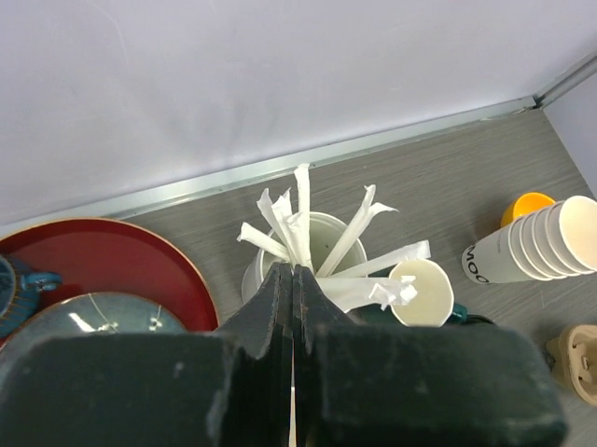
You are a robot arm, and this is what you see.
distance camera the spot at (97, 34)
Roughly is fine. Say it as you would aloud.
two hundred fifty-eight millimetres

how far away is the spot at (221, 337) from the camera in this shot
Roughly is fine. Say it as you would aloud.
thirty-four millimetres

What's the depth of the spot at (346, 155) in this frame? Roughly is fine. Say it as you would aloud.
five hundred eighty-four millimetres

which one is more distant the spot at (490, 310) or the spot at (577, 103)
the spot at (577, 103)

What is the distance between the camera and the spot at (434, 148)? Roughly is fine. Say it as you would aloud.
six hundred twenty-four millimetres

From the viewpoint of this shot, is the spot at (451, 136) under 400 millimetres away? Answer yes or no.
no

